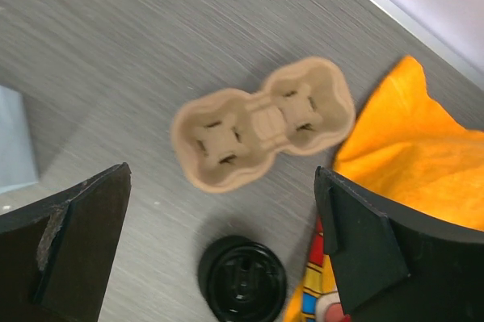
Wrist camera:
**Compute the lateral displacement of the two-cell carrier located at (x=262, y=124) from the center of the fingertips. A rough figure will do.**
Roughly 4 centimeters right.

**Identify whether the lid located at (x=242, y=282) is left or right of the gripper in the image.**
From what I can see, right.

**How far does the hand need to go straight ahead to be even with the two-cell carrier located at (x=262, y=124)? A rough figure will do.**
About 15 centimeters, forward only.

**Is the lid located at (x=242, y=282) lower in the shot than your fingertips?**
Yes.

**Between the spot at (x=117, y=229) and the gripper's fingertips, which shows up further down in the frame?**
In the frame, the spot at (x=117, y=229) appears further down.

